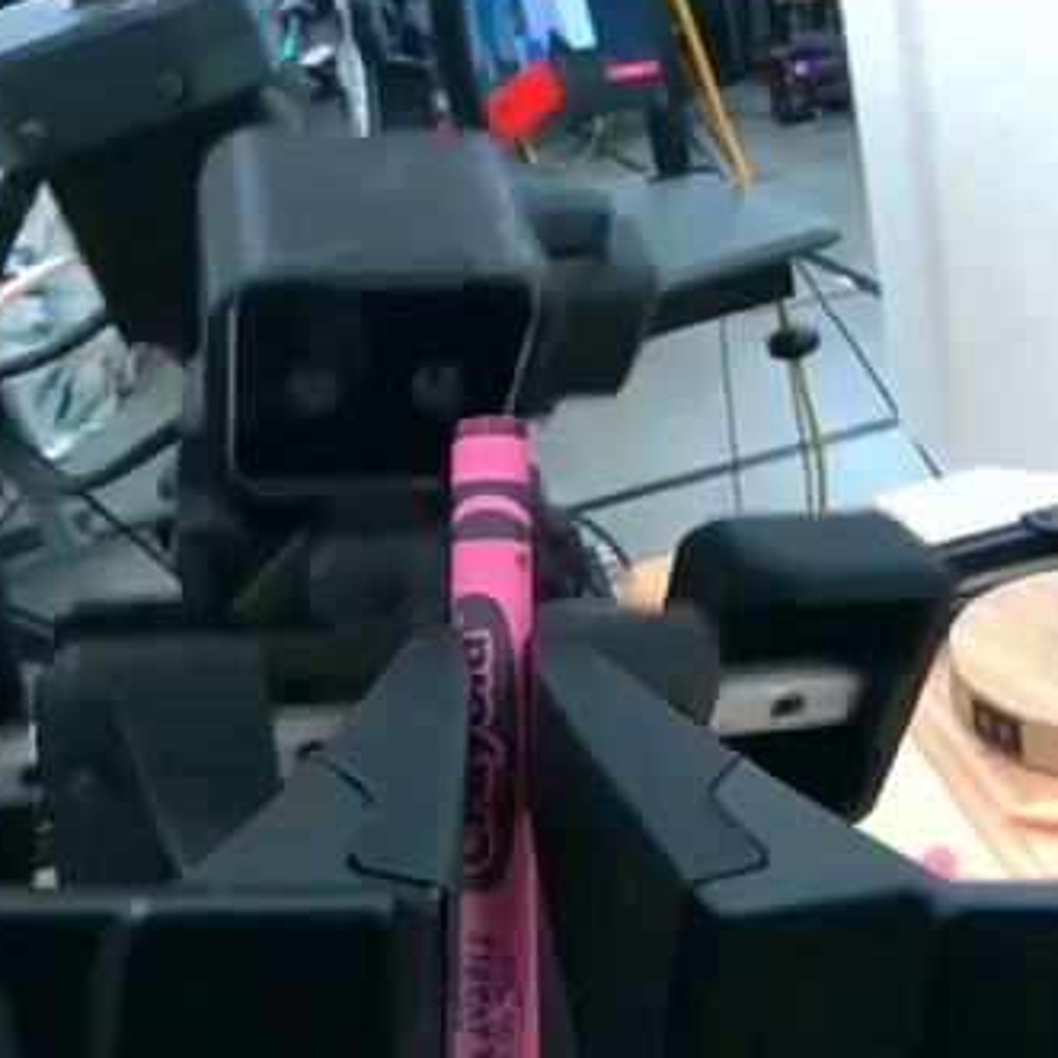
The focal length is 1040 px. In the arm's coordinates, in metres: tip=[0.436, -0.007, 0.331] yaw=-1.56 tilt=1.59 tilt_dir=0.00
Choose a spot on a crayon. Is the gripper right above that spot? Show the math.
Crayon: at (490, 560)
Spot straight below the gripper: (502, 667)
Gap right in the picture: about 0.002 m
Gap up in the picture: about -0.003 m
Picture right, in the arm's axes = (cos(yaw), sin(yaw)) = (cos(-1.56), sin(-1.56)) = (0.011, -1.000)
Picture up, in the arm's axes = (-sin(yaw), cos(yaw)) = (1.000, 0.011)
Move = gap right * picture right + gap up * picture up = 0.002 * (0.011, -1.000) + (-0.003) * (1.000, 0.011) = (-0.003, -0.002) m
Goal = tip + move = (0.436, -0.007) + (-0.003, -0.002) = (0.433, -0.009) m
Distance to move = sqrt((-0.003)^2 + (-0.002)^2) = 0.004 m
Lined up (within 0.02 m)? 0.004 < 0.02, so yes
